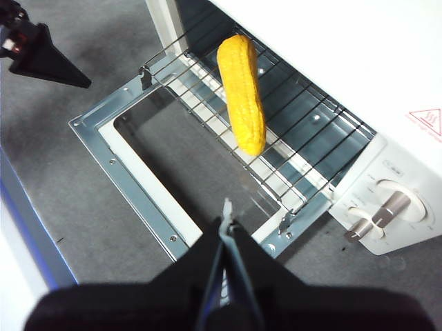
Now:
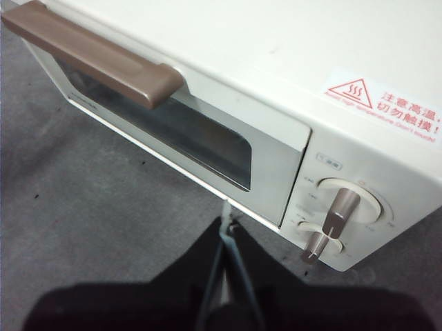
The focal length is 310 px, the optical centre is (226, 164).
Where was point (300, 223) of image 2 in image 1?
[351, 207]
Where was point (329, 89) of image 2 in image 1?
[410, 113]
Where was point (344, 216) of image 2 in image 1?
[393, 213]
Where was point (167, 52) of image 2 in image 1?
[280, 54]
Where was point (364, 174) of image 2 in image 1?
[420, 185]
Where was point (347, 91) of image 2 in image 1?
[424, 117]
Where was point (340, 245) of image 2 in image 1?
[381, 233]
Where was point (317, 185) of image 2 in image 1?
[377, 183]
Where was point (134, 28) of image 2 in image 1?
[257, 28]
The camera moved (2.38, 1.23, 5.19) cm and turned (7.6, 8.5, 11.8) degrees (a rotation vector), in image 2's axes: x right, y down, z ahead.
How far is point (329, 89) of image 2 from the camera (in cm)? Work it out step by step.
Match in image 1: (410, 113)
Lens distortion: small
Without the rotation = (410, 113) rotated by (-7.6, -8.5, -11.8) degrees = (341, 128)
Disparity in y = 128 - 89 = 39 px
Pixels from centre = 128 - 164 = -36 px
Depth = (focal length · move down - pixels from centre · move ahead) / disparity = (310 · 1.23 - (-36) · 5.19) / 39 = (381.3 - (-186.84)) / 39 = 568.14 / 39 = 14.6 cm
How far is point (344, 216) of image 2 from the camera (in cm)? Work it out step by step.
Match in image 1: (393, 213)
Lens distortion: small
Without the rotation = (393, 213) rotated by (-7.6, -8.5, -11.8) degrees = (351, 222)
Disparity in x = 351 - 344 = 7 px, too small to triangulate
Depth ≈ 15.6 cm
